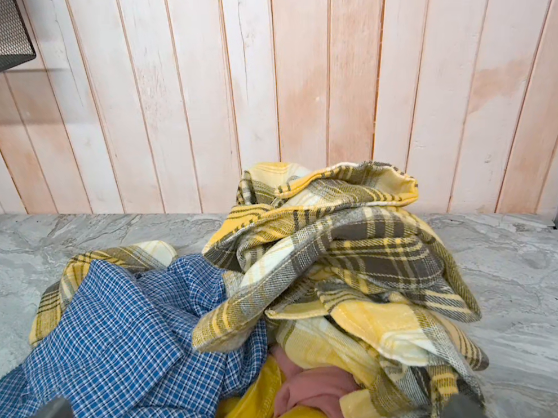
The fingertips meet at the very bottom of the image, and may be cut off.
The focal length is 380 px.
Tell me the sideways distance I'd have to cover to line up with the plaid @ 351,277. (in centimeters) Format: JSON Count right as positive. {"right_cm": 6.7}
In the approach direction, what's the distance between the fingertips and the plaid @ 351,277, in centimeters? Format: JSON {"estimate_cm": 14.6}
